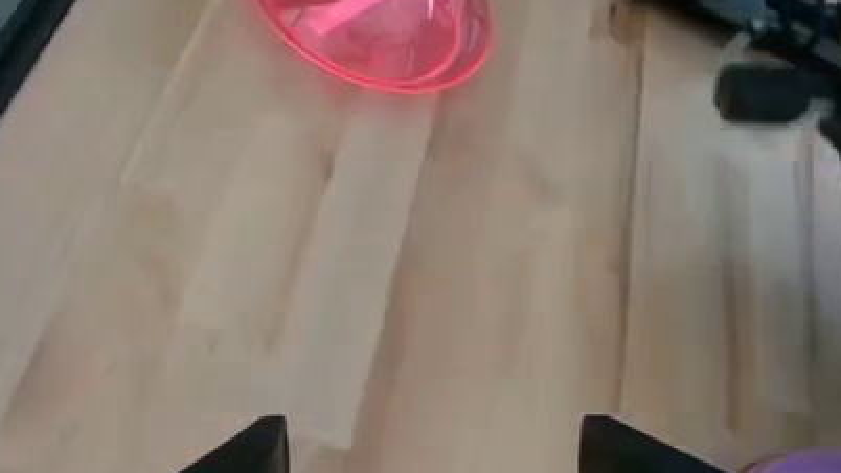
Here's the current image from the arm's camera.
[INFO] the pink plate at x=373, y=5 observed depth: 408 millimeters.
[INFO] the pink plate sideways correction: Left 16 millimeters.
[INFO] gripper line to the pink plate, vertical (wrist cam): Up 93 millimeters.
